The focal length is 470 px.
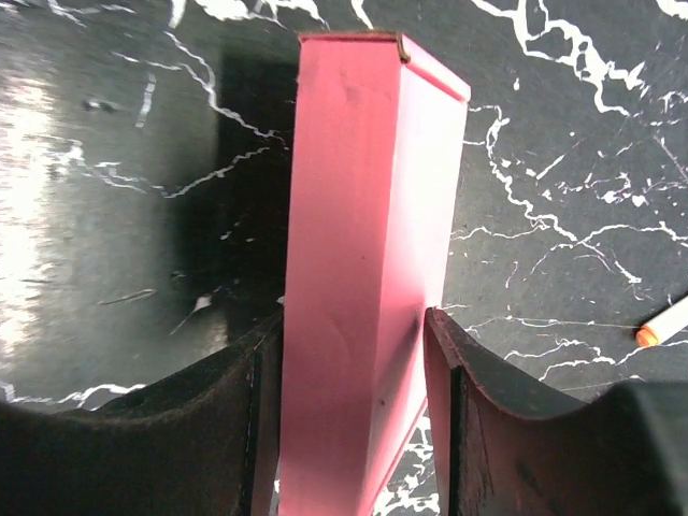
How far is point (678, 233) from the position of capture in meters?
0.250

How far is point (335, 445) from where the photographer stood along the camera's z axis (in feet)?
0.384

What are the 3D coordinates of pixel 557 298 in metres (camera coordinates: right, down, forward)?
(0.109, 0.021, 0.229)

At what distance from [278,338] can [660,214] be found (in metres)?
0.229

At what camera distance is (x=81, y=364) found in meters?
0.161

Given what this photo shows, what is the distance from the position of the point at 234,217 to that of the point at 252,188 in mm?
12

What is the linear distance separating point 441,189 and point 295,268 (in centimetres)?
5.5

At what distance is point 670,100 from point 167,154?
0.235 meters

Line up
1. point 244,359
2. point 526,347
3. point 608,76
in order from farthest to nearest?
point 526,347
point 608,76
point 244,359

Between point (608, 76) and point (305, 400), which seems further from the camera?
point (608, 76)

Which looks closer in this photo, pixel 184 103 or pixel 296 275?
pixel 296 275

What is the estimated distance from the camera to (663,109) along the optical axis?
221 mm

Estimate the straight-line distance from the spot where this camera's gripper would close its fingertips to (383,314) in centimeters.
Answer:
4.1

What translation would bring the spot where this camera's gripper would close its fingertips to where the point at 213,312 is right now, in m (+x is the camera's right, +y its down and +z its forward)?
(-0.051, 0.000, 0.022)

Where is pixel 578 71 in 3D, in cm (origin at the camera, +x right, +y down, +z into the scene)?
(10.4, -8.3, 19.8)

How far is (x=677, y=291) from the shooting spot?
262 mm

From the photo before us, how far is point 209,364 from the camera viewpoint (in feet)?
0.317

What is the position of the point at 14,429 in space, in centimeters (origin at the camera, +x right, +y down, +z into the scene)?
(-2.6, 1.4, 3.9)

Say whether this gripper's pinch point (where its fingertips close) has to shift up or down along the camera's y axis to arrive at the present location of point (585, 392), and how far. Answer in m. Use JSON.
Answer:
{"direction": "down", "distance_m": 0.059}

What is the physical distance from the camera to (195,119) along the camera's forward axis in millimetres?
153

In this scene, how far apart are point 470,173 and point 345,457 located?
4.94 inches

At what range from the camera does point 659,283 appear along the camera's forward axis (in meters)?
0.255

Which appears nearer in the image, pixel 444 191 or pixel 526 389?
pixel 526 389

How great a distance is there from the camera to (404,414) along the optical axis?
5.60 inches

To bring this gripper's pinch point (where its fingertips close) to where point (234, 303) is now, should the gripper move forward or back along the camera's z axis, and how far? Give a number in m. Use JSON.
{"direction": "forward", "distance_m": 0.024}

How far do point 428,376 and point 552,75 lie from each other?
0.146m

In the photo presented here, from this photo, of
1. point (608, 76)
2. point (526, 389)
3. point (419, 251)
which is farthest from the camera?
point (608, 76)
